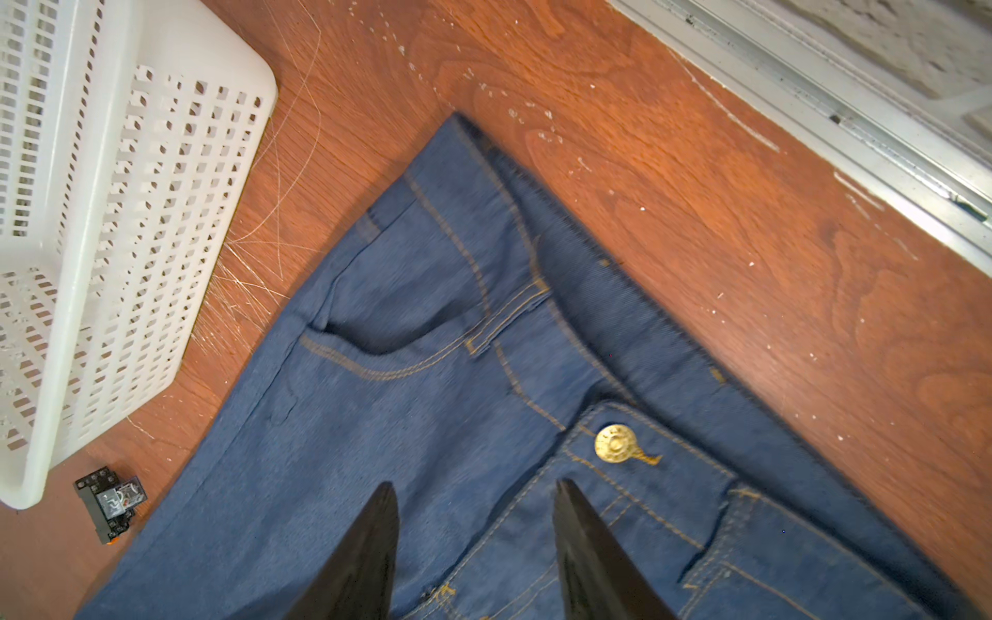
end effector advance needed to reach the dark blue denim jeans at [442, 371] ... 4.7 inches
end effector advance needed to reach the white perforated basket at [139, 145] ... 4.5 inches
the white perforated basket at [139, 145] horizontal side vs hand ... left
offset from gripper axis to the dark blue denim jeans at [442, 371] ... 0.8 inches left; 2.0 inches down
